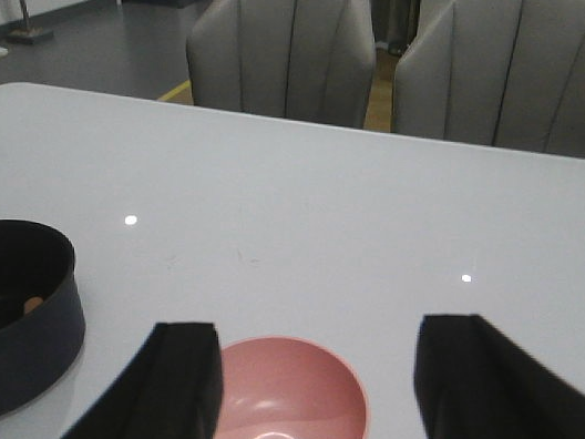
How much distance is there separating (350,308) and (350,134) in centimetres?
41.6

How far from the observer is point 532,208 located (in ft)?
2.265

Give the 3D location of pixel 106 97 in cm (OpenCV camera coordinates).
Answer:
(-34.4, -22.7, 102.2)

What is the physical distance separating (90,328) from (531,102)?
1041 millimetres

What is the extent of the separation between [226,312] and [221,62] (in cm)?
96.5

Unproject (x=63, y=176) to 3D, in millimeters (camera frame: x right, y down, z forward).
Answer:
(-316, -59, 768)

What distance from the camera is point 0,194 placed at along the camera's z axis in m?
0.728

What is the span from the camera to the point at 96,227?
65.9 centimetres

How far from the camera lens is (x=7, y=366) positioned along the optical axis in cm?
41.0

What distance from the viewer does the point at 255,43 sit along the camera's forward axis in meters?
1.374

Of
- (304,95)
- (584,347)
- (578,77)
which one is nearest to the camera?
(584,347)

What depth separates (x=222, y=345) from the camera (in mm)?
495

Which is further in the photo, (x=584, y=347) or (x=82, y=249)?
(x=82, y=249)

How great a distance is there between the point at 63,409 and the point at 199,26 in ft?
3.544

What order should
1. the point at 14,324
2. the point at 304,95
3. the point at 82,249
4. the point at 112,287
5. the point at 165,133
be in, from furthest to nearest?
1. the point at 304,95
2. the point at 165,133
3. the point at 82,249
4. the point at 112,287
5. the point at 14,324

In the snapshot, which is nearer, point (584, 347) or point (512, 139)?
point (584, 347)

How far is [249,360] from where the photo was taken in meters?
0.423

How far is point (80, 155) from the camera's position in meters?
0.820

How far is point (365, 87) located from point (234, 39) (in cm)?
36.7

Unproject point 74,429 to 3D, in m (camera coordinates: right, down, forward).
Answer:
(-0.029, 0.028, 0.076)

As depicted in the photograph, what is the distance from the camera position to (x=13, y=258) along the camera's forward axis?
0.533m

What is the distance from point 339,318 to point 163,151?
1.443ft

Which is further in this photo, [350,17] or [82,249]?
[350,17]
